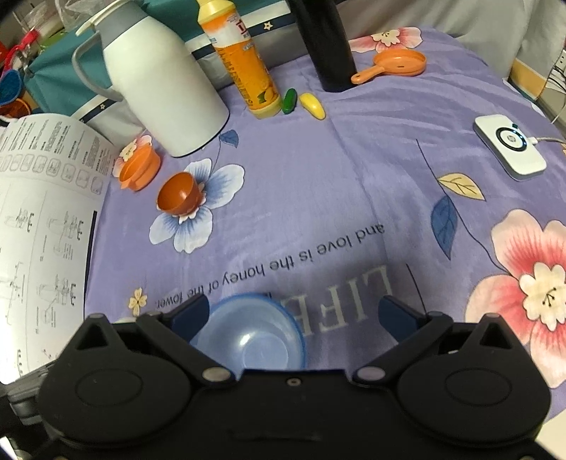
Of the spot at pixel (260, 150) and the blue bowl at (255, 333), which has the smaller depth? The blue bowl at (255, 333).
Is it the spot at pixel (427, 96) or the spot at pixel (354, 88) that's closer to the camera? The spot at pixel (427, 96).
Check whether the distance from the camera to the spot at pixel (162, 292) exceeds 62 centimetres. No.
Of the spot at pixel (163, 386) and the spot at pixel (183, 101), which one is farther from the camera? The spot at pixel (183, 101).
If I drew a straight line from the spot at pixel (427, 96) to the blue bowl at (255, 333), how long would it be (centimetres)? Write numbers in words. Thirty-eight centimetres.
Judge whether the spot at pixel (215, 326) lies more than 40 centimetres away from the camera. No.
